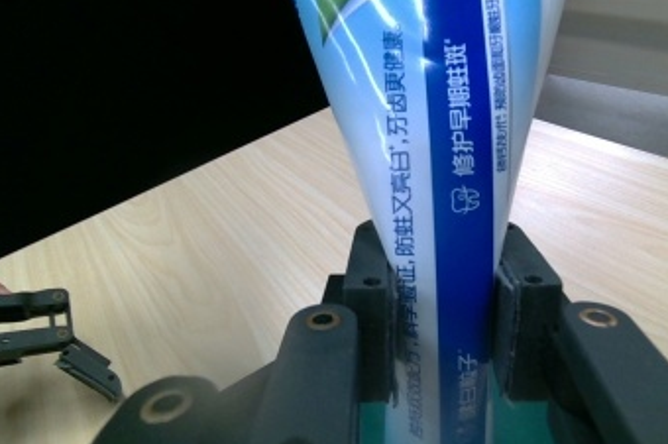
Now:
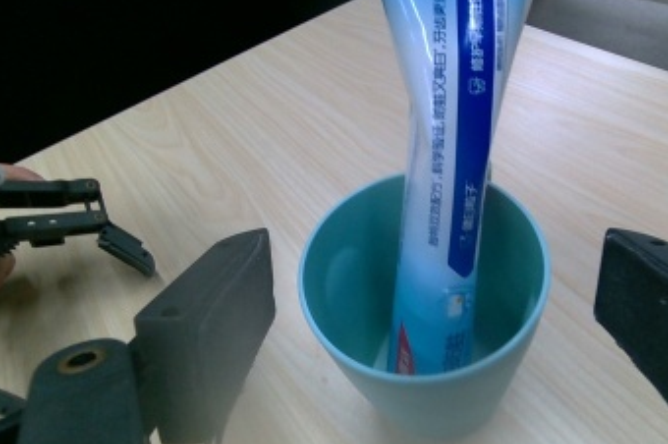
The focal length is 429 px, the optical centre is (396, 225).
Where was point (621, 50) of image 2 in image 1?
[616, 135]
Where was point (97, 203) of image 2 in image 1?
[63, 316]
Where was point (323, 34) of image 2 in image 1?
[326, 127]
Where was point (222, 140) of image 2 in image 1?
[216, 237]
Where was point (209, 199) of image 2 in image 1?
[194, 305]
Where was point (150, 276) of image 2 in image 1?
[115, 401]
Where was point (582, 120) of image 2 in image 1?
[602, 216]
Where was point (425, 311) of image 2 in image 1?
out of view
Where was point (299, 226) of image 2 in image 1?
hidden
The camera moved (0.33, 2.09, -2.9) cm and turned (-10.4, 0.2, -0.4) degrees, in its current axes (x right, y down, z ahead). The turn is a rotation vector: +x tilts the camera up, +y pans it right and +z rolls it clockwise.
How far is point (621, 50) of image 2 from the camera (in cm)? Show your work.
In image 1: (616, 135)
Lens distortion: small
With the camera's turn undone = (616, 135) rotated by (10.4, -0.2, 0.4) degrees = (628, 51)
Disparity in x = 628 - 621 = 7 px, too small to triangulate
Depth by eye: about 146.6 cm
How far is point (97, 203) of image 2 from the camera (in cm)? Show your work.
In image 1: (63, 316)
Lens distortion: small
With the camera's turn undone = (63, 316) rotated by (10.4, -0.2, 0.4) degrees = (67, 235)
Disparity in y = 235 - 203 = 32 px
Pixels from centre = 235 - 225 = 10 px
Depth = (focal length * move down - pixels from centre * move ahead) / disparity = (429 * 2.09 - 10 * (-2.9)) / 32 = (896.61 - (-29)) / 32 = 925.61 / 32 = 28.9 cm
